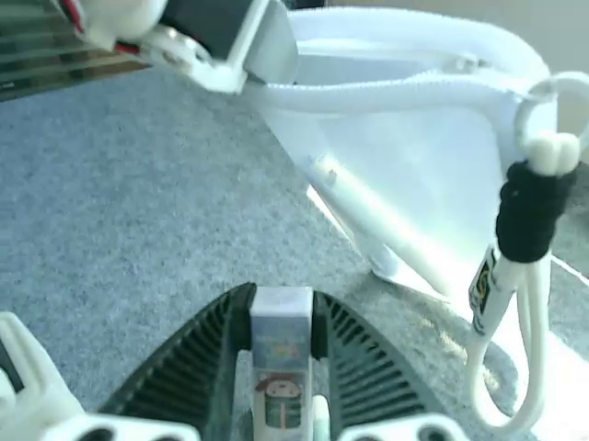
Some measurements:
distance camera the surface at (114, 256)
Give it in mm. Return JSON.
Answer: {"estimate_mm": 327}
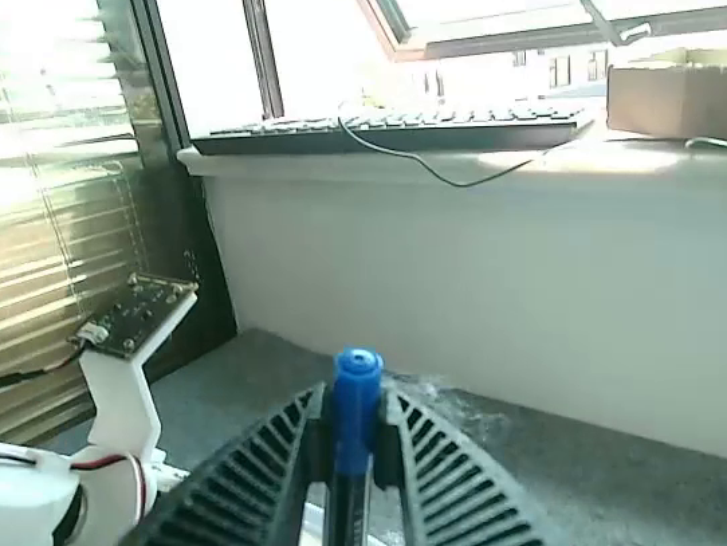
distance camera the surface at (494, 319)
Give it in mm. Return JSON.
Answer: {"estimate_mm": 615}
